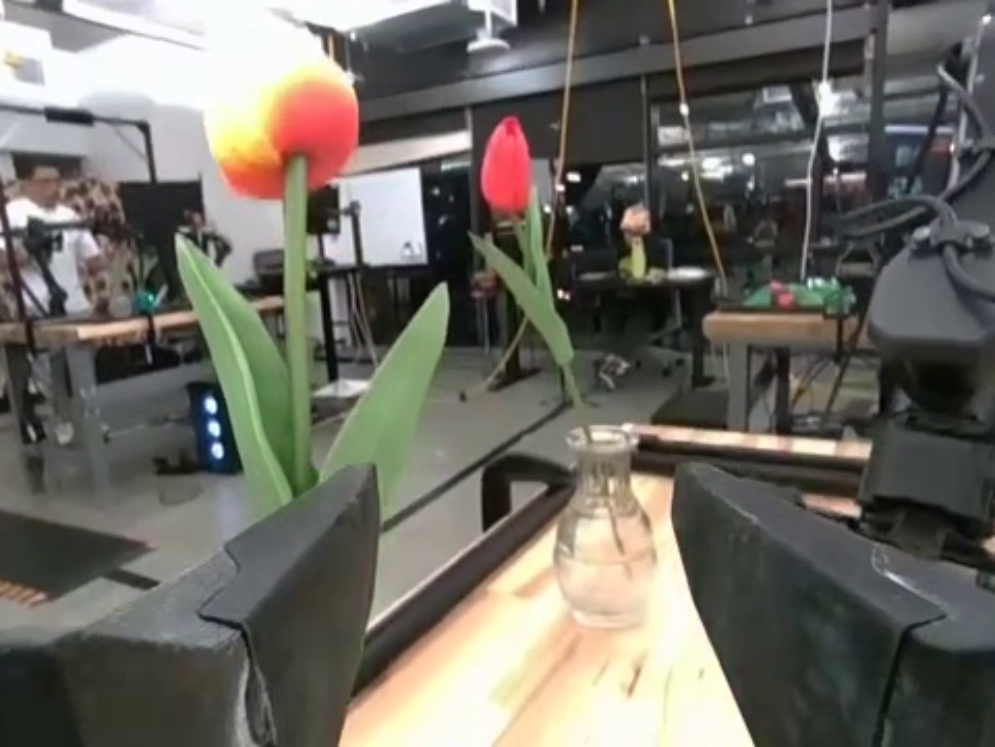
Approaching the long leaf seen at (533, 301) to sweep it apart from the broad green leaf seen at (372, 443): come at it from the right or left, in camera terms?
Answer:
Left.
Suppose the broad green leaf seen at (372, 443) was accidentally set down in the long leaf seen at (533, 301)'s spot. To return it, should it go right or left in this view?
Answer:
Left.
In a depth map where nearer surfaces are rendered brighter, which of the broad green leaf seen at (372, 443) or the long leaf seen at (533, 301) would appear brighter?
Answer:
The broad green leaf.
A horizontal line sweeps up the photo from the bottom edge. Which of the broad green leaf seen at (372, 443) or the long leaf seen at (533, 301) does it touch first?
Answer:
The broad green leaf.
